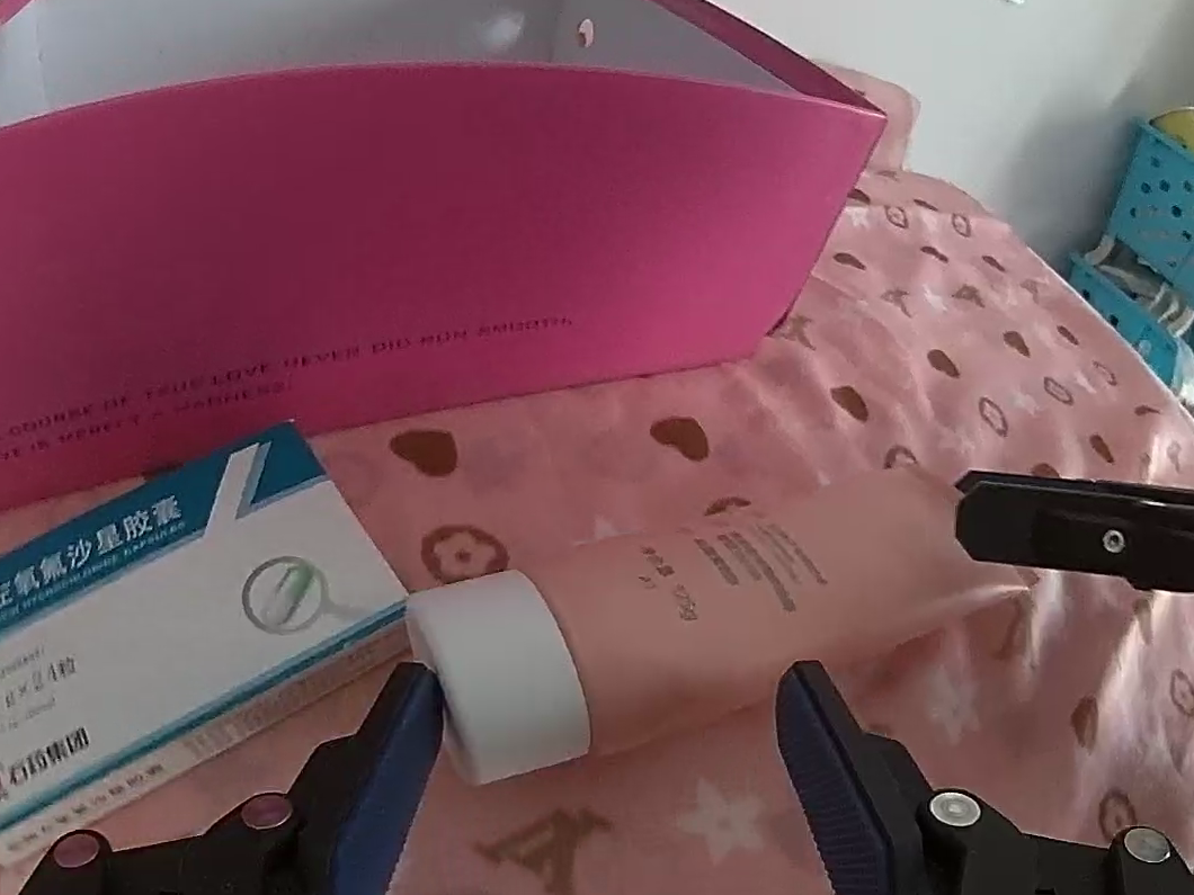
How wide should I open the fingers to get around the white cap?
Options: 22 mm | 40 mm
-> 22 mm
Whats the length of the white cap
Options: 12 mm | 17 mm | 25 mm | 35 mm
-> 35 mm
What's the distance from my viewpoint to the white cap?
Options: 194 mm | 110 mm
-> 110 mm
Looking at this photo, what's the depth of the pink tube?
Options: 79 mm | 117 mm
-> 117 mm
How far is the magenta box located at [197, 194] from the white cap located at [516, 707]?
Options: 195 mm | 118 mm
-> 118 mm
